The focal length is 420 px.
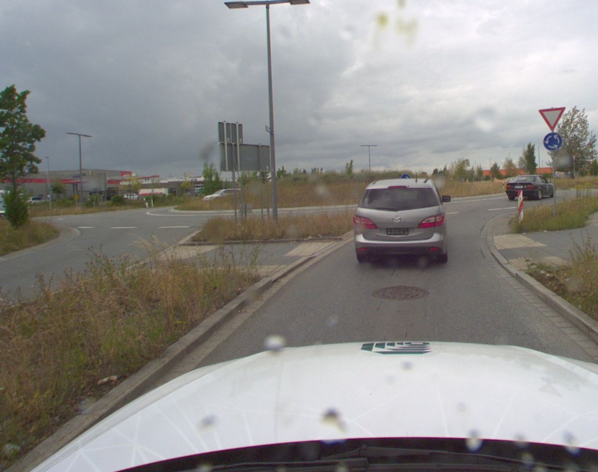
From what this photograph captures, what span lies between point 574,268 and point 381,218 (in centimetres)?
313

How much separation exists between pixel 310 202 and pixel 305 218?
1017 cm

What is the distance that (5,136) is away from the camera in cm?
2099

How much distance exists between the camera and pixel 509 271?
645 centimetres

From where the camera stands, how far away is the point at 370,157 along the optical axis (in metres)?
60.0

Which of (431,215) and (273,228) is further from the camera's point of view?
(273,228)

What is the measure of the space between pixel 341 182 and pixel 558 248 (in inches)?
851

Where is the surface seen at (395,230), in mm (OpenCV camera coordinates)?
(1715, -86, 7197)

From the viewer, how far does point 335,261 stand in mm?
8399

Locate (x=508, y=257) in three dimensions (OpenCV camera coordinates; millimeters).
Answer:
(3930, 438, 7322)

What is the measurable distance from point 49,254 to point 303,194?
659 inches

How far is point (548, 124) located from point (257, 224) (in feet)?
31.3

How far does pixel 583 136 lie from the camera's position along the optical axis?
49.9 meters

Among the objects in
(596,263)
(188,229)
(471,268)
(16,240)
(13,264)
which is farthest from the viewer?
(188,229)

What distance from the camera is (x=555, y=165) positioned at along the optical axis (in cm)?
5322

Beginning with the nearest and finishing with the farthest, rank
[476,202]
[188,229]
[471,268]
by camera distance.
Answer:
1. [471,268]
2. [188,229]
3. [476,202]

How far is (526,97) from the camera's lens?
11864 mm

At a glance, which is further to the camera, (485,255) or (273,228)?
(273,228)

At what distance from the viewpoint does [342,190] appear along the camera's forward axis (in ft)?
89.0

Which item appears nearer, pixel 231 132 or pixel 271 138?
pixel 271 138

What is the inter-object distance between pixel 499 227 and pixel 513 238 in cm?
244

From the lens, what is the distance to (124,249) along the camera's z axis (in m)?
12.7

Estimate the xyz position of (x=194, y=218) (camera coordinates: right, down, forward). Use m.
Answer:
(-4.97, -0.96, 22.68)
